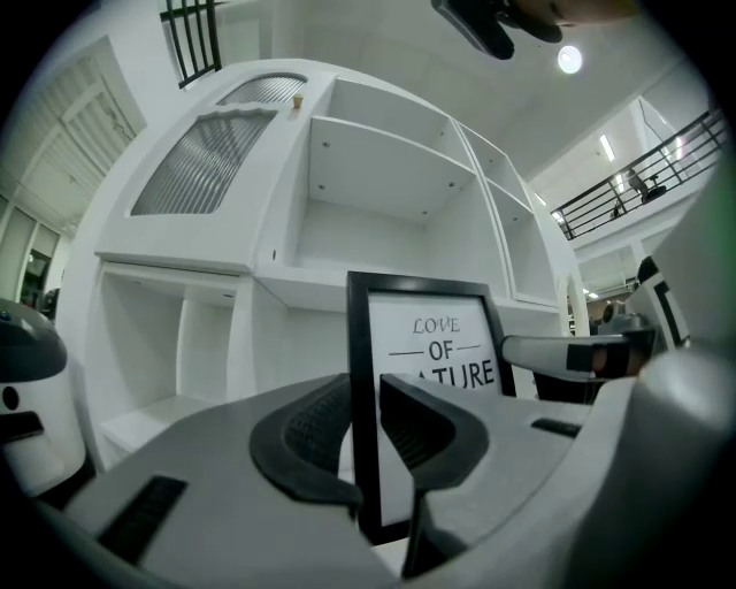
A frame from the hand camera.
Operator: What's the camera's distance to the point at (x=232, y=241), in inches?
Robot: 5.5
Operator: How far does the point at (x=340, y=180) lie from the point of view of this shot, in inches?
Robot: 15.6
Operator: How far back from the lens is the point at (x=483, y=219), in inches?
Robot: 13.2
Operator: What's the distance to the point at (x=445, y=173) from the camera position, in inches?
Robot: 14.1
